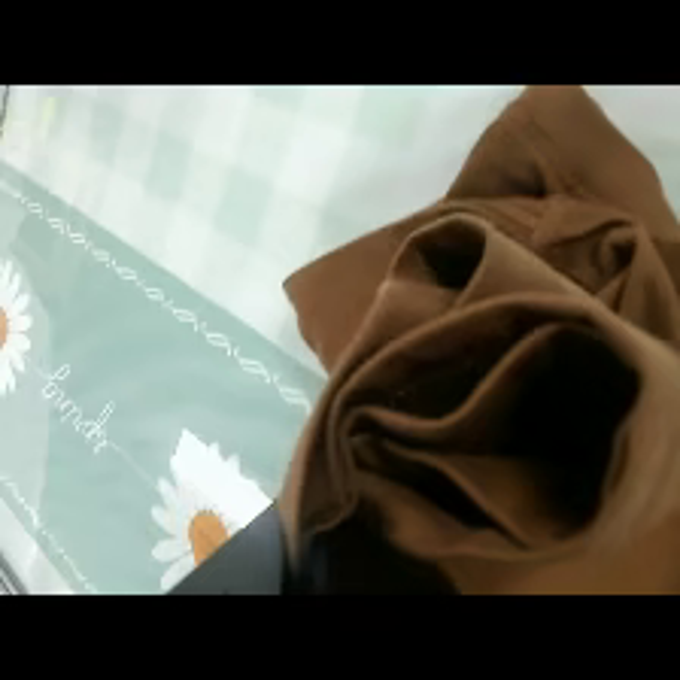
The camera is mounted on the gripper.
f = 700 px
Input: How far away does the point at (47,563) sit from the point where this was shot in inches? No need to be exact. Return JSON.
Output: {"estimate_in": 24}
Input: Are the camera and the point at (92,535) more than 11 inches apart? Return JSON.
Output: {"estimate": true}
Input: Camera-to-point at (116,314) range in inches? No need to be exact. Return JSON.
Output: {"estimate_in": 20}
